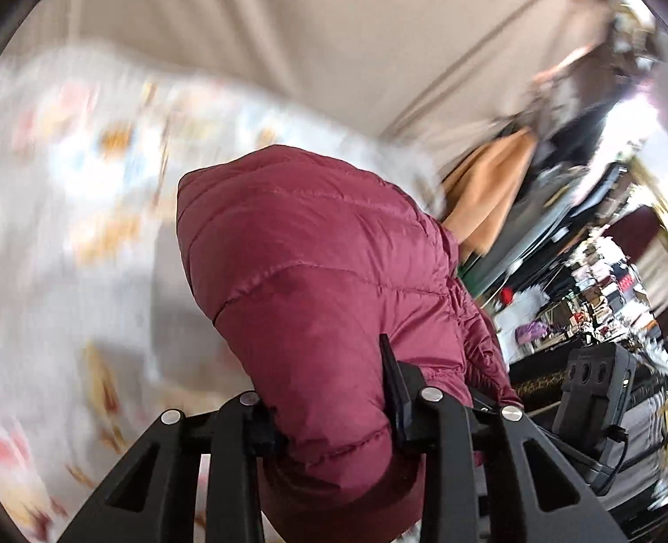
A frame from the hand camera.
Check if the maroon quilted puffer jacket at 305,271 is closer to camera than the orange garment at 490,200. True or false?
true
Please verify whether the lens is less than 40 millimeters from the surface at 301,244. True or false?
false
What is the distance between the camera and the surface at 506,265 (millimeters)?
879
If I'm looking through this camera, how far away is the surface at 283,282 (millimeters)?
84
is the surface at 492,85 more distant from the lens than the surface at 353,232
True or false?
true
